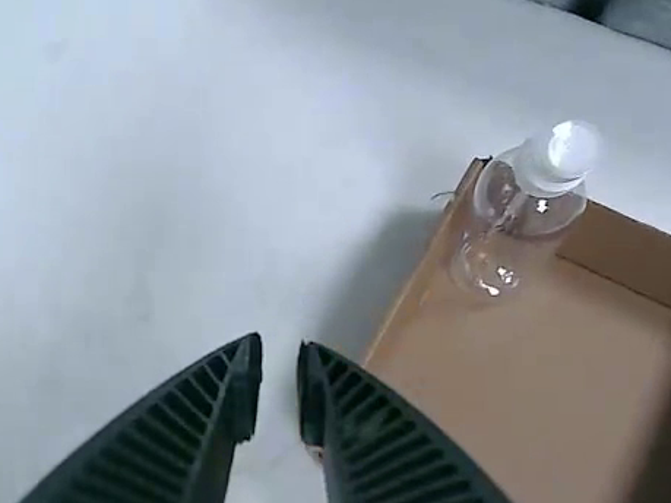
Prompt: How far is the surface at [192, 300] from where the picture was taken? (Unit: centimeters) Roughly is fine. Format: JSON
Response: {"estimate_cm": 33}

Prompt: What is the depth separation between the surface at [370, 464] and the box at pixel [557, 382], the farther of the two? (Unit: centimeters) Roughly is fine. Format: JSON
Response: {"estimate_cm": 21}

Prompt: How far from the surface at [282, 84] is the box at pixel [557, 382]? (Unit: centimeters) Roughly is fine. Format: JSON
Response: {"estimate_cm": 21}

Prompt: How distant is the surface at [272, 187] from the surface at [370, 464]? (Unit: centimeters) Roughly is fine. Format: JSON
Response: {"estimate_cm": 26}

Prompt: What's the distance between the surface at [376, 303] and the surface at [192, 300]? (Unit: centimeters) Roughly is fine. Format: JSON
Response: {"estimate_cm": 9}

